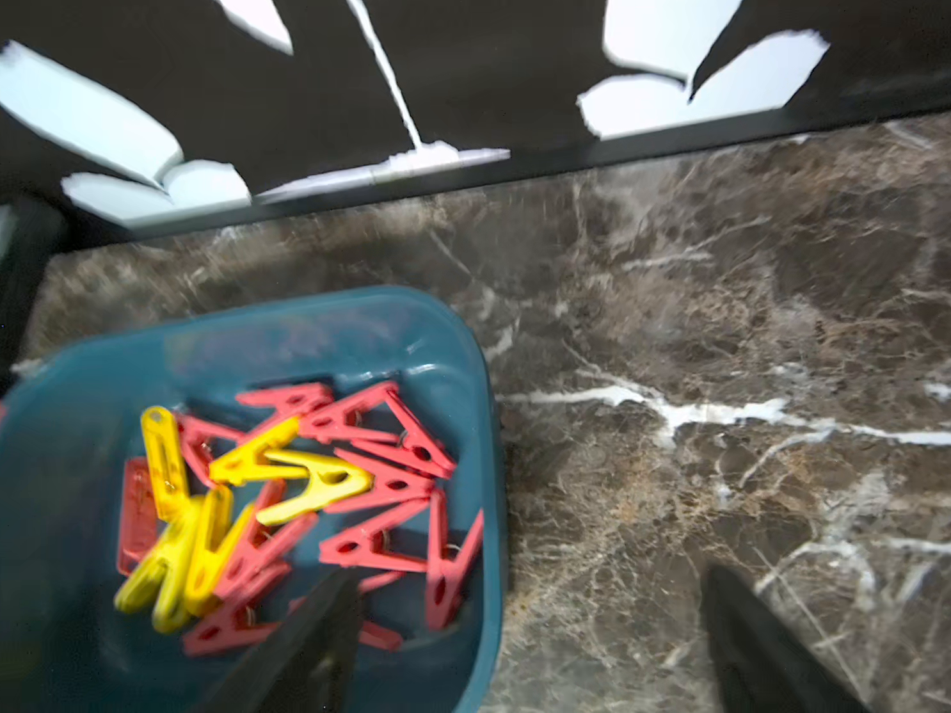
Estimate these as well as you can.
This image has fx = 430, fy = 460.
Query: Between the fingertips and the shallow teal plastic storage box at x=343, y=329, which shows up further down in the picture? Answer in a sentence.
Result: The fingertips are further down in the picture.
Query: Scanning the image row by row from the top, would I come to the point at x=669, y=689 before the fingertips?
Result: Nope.
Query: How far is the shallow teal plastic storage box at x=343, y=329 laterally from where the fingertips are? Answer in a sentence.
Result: To line the gripper up with the shallow teal plastic storage box at x=343, y=329, it needs to move 9.4 cm left.
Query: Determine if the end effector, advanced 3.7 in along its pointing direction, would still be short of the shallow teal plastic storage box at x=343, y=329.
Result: yep
